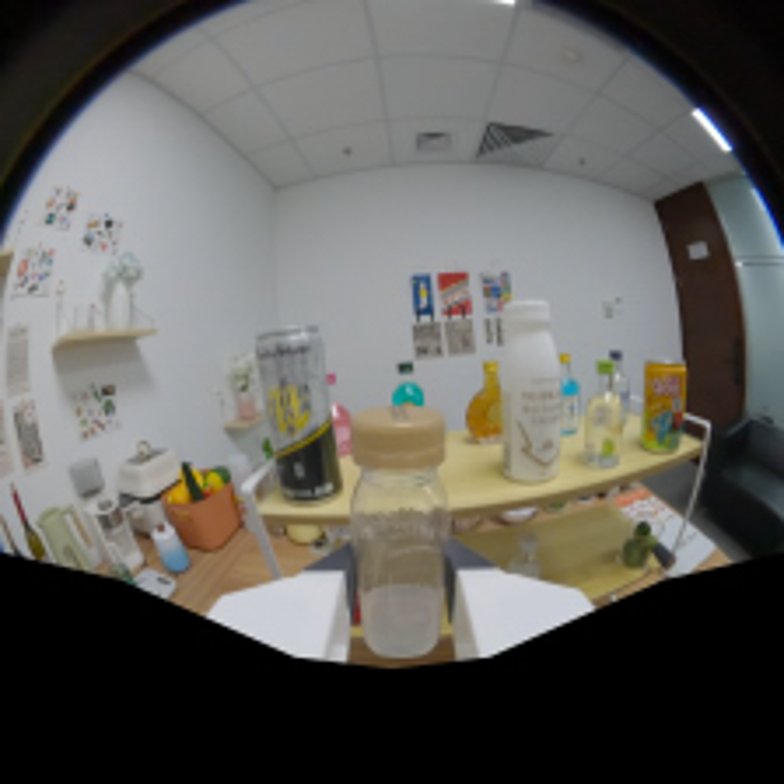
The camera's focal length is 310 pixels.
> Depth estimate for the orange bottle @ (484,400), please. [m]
0.333 m
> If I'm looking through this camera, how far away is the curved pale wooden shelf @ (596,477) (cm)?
21.1 cm
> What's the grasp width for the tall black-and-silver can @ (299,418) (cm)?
5.0 cm
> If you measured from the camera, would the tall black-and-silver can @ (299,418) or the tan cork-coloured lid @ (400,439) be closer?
The tan cork-coloured lid
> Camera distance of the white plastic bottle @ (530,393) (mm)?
216 mm
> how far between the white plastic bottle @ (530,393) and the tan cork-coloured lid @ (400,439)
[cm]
16.0 cm
